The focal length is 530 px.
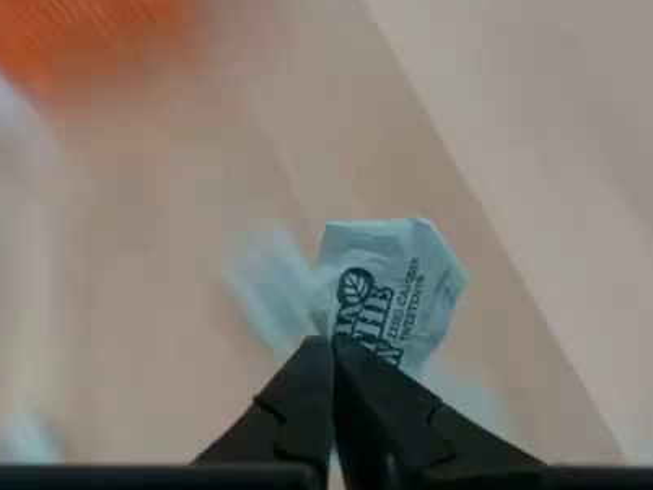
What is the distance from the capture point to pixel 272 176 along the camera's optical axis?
0.252 meters

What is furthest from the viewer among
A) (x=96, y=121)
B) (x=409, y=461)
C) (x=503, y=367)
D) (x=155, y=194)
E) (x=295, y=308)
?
(x=96, y=121)

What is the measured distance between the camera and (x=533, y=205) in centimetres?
21.5

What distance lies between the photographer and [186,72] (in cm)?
30.8

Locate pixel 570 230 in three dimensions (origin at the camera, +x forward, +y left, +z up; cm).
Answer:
(20.7, -9.1, 0.5)

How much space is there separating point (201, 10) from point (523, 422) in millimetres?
300

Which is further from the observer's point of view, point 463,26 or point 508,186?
point 463,26

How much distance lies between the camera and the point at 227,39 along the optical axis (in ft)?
1.033

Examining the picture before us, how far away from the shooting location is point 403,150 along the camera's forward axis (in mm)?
242

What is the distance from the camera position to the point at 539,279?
0.199 m

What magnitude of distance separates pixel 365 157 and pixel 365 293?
0.139m

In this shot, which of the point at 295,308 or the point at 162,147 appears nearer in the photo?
the point at 295,308

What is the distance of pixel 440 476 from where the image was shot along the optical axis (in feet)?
0.183

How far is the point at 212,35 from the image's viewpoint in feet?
1.052

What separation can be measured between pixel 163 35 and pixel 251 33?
6.4cm

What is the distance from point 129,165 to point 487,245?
18.7 centimetres

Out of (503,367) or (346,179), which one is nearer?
(503,367)

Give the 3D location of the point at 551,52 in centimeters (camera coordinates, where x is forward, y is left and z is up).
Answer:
(25.2, -10.1, 8.6)

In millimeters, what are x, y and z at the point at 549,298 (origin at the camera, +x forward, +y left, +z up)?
(195, -79, -19)

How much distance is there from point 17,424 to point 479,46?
0.897 ft

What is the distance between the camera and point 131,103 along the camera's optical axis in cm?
30.6

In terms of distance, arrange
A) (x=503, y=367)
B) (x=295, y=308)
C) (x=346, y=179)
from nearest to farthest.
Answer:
(x=503, y=367) → (x=295, y=308) → (x=346, y=179)

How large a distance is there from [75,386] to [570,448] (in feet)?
0.626
